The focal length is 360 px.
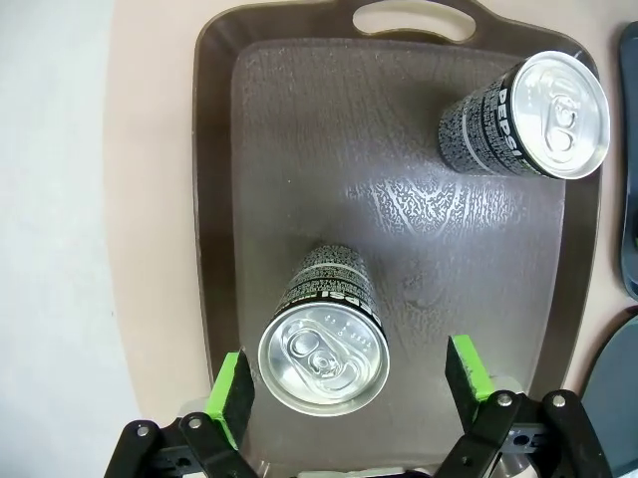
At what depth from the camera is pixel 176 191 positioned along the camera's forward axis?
0.244 meters

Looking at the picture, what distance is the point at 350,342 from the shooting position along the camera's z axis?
0.443 feet

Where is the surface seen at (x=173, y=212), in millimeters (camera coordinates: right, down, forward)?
(-105, -23, 248)

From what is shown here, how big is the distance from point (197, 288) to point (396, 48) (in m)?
0.223

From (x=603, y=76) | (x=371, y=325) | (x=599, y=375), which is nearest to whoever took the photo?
(x=371, y=325)

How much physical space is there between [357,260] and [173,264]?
136mm

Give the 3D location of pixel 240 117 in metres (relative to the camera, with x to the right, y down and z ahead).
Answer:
(-0.053, -0.086, 0.231)

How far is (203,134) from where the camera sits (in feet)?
0.717

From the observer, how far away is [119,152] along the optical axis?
9.44 inches

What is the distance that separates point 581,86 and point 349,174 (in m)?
0.155

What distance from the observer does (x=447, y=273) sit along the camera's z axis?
0.247 m

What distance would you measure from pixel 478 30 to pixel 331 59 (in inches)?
4.12

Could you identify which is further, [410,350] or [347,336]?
[410,350]

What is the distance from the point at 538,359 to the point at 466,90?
0.228m

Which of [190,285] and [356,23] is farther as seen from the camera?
[190,285]

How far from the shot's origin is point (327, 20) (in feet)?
0.677

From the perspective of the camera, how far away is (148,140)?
237 mm

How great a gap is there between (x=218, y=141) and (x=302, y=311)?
145 mm

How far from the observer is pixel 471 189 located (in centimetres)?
23.4

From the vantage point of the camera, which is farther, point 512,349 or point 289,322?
point 512,349

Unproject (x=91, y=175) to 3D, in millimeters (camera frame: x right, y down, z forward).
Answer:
(-181, -54, 244)

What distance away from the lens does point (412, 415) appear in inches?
10.84

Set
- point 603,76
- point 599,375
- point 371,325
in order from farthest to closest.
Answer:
point 599,375 → point 603,76 → point 371,325
